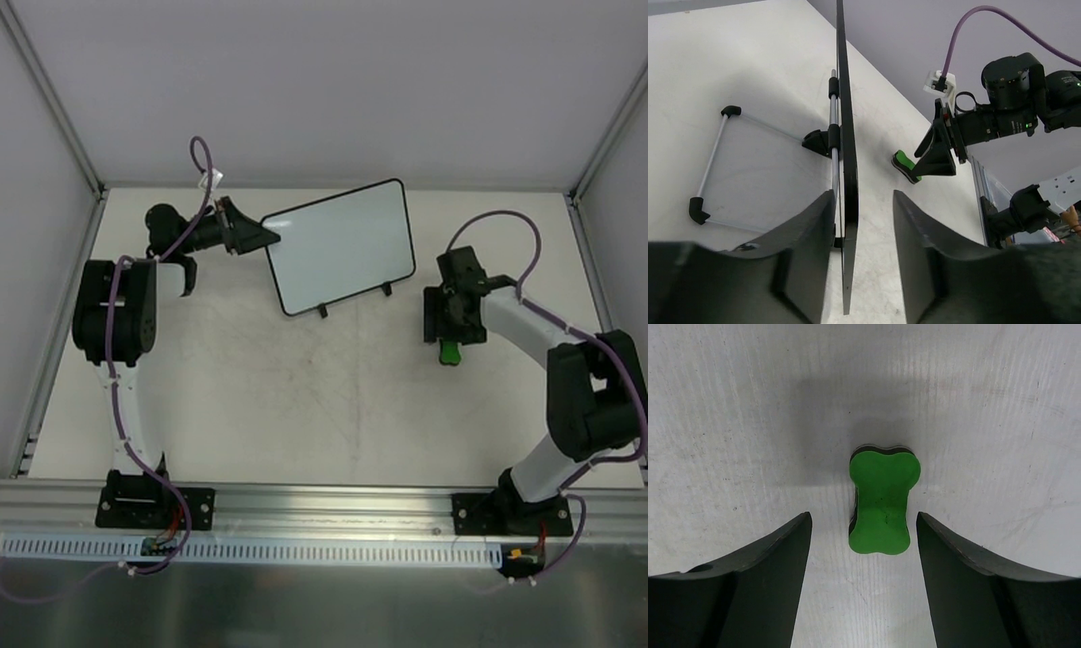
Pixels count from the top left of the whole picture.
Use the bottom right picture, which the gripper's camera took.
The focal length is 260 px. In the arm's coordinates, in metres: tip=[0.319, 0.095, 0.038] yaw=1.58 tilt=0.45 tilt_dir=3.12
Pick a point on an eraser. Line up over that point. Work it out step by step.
Eraser: at (881, 503)
Where the gripper would land: (863, 510)
Gap right in the picture ≈ 0.012 m
Gap up in the picture ≈ 0.005 m
Picture right, in the arm's axes = (cos(yaw), sin(yaw)) = (cos(1.58), sin(1.58)) = (-0.009, 1.000)
Picture up, in the arm's axes = (-sin(yaw), cos(yaw)) = (-1.000, -0.009)
Move = gap right × picture right + gap up × picture up = 0.012 × (-0.009, 1.000) + 0.005 × (-1.000, -0.009) = (-0.005, 0.012) m
Target = tip + move = (0.319, 0.095) + (-0.005, 0.012) = (0.314, 0.107) m
Distance to move = √((-0.005)² + 0.012²) = 0.013 m
Lined up to begin with (within 0.02 m)? 0.013 < 0.02, so yes
